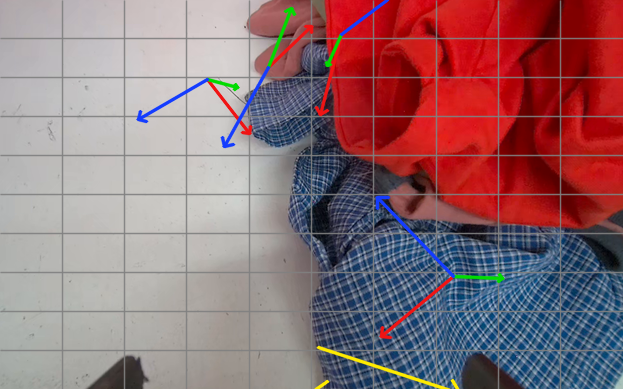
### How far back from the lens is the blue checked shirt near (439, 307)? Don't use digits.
nineteen centimetres

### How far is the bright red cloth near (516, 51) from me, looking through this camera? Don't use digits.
sixteen centimetres

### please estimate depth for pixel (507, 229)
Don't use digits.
twenty centimetres

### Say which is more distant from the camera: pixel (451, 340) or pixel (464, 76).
pixel (451, 340)

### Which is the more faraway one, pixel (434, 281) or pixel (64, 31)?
pixel (64, 31)

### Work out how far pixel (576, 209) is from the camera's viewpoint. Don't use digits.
seventeen centimetres

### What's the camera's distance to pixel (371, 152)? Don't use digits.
fifteen centimetres

